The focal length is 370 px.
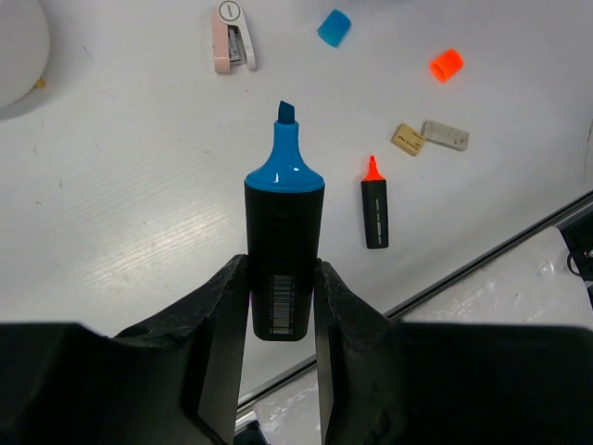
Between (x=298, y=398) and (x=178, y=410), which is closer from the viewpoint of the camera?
(x=178, y=410)

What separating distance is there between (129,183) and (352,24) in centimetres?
29.6

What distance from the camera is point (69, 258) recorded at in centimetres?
34.8

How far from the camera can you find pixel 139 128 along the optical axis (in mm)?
363

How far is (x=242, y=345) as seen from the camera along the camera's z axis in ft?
0.392

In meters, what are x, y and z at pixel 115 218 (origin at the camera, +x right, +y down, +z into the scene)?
(-0.178, -0.007, 0.356)

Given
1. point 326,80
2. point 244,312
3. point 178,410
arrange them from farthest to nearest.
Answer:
point 326,80, point 244,312, point 178,410

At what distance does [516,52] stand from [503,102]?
66mm

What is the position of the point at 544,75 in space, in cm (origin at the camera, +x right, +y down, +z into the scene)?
(30.4, -18.4, 44.2)

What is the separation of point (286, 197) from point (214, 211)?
263 millimetres

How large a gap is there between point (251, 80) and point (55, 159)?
21.0 centimetres

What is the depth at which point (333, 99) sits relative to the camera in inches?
15.63

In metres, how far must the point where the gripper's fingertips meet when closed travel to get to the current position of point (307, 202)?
0.037

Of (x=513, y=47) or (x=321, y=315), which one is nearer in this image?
(x=321, y=315)

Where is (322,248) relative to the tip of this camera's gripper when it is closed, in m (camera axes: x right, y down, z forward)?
(0.034, 0.008, 0.239)

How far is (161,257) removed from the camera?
36.2 cm

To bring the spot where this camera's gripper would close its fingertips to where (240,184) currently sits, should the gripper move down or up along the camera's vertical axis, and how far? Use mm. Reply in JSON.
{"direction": "up", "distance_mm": 59}

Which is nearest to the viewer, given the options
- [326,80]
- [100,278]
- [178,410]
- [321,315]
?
[178,410]

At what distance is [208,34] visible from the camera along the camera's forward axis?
0.378 metres

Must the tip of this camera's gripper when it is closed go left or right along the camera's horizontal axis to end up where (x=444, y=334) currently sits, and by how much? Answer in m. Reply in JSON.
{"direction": "right", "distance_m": 0.020}

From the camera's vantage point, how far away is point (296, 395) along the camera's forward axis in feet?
1.224

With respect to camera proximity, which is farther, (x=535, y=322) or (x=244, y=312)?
(x=535, y=322)

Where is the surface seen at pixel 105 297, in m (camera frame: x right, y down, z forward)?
(-0.186, 0.069, 0.352)

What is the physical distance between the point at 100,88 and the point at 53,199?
11.9cm

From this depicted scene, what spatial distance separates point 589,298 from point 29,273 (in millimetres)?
623

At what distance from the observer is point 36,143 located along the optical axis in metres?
0.347

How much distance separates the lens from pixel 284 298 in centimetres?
14.4
